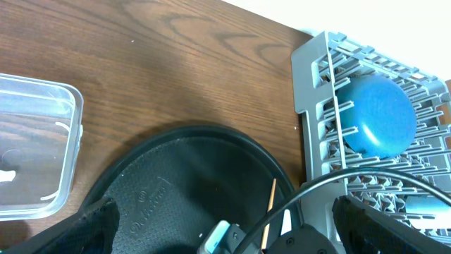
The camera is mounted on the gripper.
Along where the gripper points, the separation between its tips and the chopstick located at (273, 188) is 0.260 metres.
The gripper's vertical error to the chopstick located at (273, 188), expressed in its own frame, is 0.214 metres down.
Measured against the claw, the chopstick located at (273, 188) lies right.
